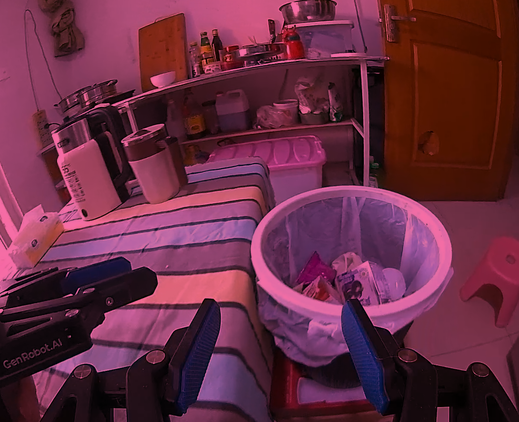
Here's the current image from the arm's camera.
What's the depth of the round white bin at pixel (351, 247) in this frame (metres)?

Approx. 0.414 meters

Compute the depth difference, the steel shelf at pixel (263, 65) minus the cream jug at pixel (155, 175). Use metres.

Approx. 0.429 meters

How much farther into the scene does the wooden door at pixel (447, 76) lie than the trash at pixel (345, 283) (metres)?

Approx. 0.534 meters

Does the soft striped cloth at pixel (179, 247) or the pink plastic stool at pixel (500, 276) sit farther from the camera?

The pink plastic stool

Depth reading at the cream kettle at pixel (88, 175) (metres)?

Approx. 0.457 meters

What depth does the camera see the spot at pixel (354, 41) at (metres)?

Approx. 1.117 meters

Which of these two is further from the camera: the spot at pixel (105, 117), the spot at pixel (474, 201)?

The spot at pixel (474, 201)

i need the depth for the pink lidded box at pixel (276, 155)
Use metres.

Approx. 1.111 meters

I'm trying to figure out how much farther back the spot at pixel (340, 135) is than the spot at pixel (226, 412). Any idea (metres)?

Approx. 1.195 meters

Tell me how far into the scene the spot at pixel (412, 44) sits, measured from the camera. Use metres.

Approx. 0.814 meters

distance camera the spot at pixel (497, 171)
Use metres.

Approx. 0.990 meters

